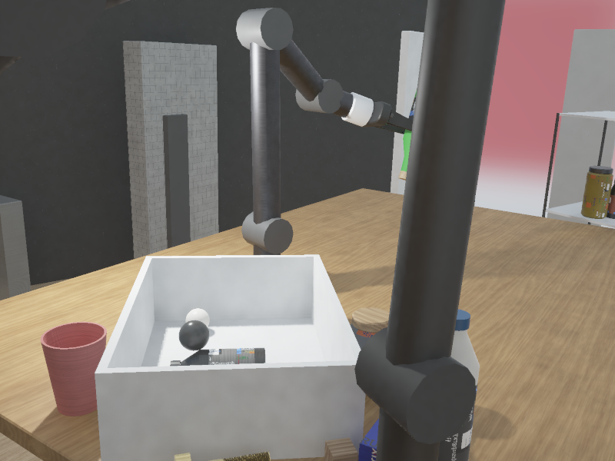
Question: please estimate depth for the ball at x=194, y=335
I need it in mm. Use a full sentence.
Answer: From the viewpoint of this photo, the ball at x=194, y=335 is 818 millimeters away.

Question: At what distance from the camera does the cup at x=74, y=364 appear? I need it in mm. Use a full sentence.
Answer: The cup at x=74, y=364 sits 741 millimeters from the camera.

Question: distance from the cup at x=74, y=364 to the ball at x=194, y=335? I need it in mm. Use a full sentence.
Answer: The ball at x=194, y=335 lies at a distance from the cup at x=74, y=364 of about 157 millimeters.

